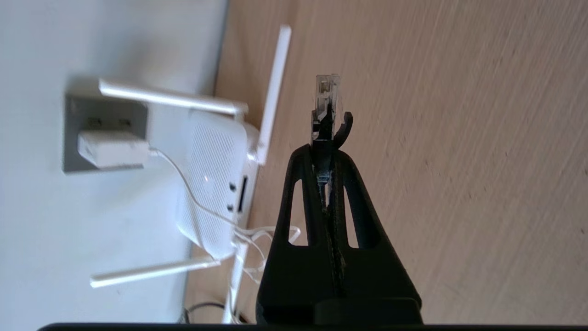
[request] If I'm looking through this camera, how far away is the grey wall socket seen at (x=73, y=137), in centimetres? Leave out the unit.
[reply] 32.5
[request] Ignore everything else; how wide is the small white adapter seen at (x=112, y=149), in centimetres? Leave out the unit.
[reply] 4.4
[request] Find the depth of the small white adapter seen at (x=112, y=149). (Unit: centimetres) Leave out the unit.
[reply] 32.7
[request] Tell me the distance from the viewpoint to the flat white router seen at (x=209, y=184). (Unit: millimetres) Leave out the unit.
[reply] 422
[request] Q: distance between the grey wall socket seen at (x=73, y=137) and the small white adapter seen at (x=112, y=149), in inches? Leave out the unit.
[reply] 1.7
